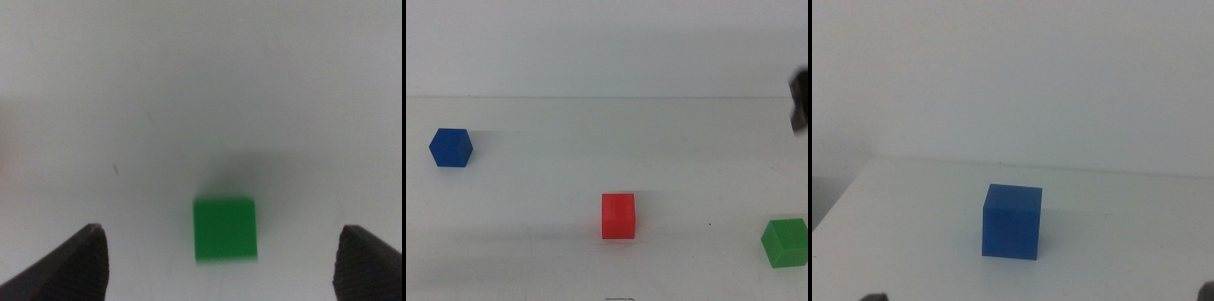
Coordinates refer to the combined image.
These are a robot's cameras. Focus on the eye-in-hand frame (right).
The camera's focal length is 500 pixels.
**Let me know whether the blue cube near (1013,222) exceeds 3 centimetres in width.
Options: Yes | No**
Yes

**Depth to the blue cube near (1013,222), please.
Options: 124.6 centimetres | 26.3 centimetres | 44.2 centimetres | 74.2 centimetres**
44.2 centimetres

